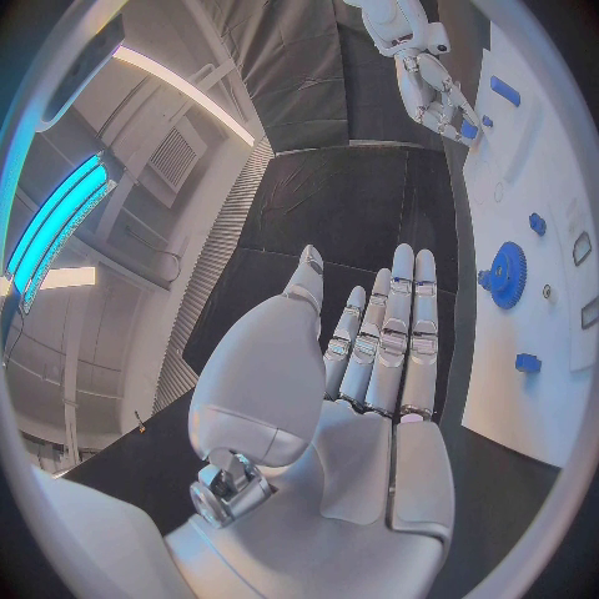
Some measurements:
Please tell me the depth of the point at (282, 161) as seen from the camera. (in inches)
45.8 inches
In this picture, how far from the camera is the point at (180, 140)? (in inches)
49.3 inches
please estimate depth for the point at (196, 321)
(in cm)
103.0 centimeters
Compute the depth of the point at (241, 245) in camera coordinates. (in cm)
106.6 centimeters
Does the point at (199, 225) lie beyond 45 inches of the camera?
yes
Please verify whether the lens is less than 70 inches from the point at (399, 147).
yes
